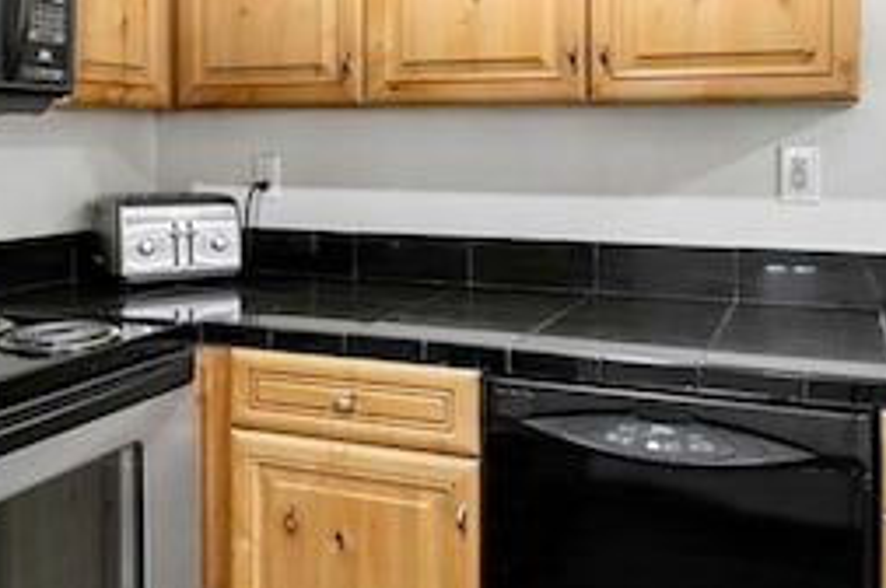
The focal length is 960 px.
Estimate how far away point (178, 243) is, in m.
2.244
